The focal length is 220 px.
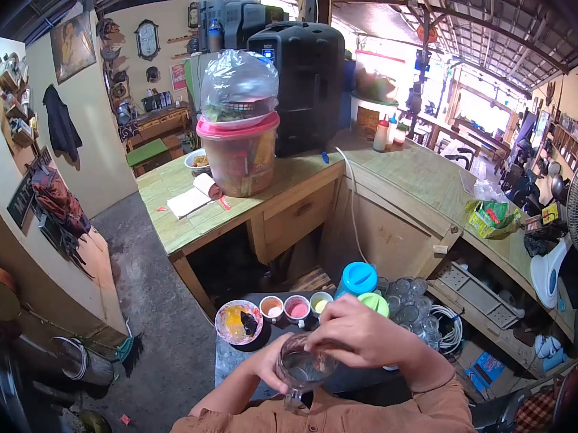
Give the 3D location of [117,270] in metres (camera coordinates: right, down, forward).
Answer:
(-1.675, 0.544, 1.652)

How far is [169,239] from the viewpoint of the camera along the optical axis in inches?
23.12

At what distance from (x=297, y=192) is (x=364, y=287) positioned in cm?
40.3

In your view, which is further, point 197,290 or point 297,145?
point 297,145

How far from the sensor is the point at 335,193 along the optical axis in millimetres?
1047

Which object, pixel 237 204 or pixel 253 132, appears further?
pixel 237 204

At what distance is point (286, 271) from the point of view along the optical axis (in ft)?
3.648

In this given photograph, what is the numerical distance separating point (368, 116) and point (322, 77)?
369mm

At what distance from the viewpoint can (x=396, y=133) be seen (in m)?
0.997

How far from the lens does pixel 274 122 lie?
62.0 centimetres

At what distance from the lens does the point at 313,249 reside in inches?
52.91

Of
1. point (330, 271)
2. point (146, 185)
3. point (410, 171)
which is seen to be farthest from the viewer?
point (330, 271)

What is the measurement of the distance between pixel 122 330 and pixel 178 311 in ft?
1.734

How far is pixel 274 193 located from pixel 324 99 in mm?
435

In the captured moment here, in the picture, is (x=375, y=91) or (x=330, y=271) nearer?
(x=375, y=91)

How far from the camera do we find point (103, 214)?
2169 millimetres

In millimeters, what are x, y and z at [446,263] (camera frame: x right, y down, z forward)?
(705, 216, 801)

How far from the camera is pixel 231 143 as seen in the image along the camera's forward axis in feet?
1.918

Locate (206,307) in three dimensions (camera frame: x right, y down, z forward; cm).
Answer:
(-32.2, 35.9, 78.0)

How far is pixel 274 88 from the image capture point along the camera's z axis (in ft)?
1.805

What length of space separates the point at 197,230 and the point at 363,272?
50.5 cm

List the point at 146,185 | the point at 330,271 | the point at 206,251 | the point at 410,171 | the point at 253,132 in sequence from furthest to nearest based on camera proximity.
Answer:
1. the point at 330,271
2. the point at 410,171
3. the point at 146,185
4. the point at 206,251
5. the point at 253,132

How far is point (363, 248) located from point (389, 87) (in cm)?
81.6
